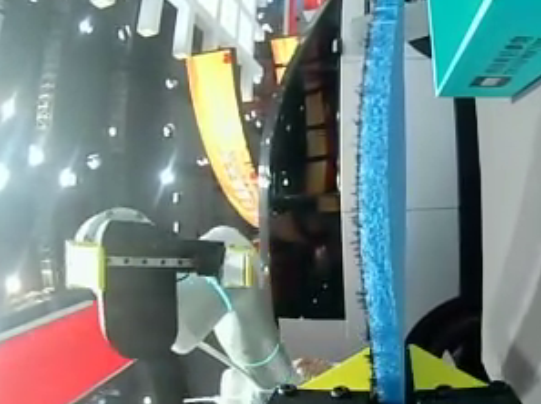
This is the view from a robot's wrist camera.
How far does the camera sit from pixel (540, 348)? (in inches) 18 inches
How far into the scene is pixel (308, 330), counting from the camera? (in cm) 264 centimetres
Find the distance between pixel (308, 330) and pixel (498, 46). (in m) 2.53 metres
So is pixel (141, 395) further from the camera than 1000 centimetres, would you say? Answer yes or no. No
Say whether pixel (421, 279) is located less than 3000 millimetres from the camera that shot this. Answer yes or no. Yes
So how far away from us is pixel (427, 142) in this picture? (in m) 2.38 metres
